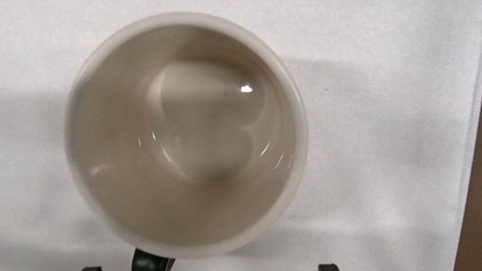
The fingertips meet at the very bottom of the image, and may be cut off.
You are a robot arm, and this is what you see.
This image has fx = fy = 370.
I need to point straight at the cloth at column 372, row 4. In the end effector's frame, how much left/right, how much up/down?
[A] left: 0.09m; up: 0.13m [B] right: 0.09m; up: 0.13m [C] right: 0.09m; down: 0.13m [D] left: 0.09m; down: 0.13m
B
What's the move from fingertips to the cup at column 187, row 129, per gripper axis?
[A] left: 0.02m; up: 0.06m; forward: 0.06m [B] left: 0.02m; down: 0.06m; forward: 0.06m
A
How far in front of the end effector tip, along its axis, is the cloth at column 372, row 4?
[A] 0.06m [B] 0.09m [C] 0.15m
A
